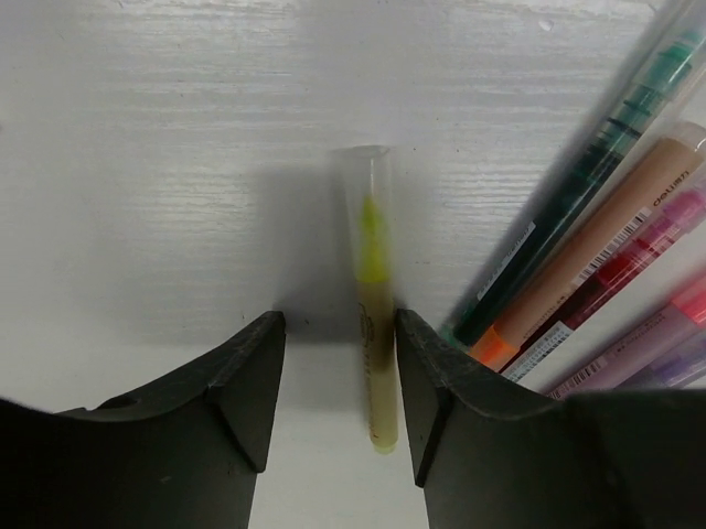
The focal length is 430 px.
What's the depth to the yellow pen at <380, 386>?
15.8 cm.

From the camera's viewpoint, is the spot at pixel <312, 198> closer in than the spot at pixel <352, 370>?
Yes.

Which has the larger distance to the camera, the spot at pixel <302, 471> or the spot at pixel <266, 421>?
The spot at pixel <302, 471>.

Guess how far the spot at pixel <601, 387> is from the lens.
15.8 cm.

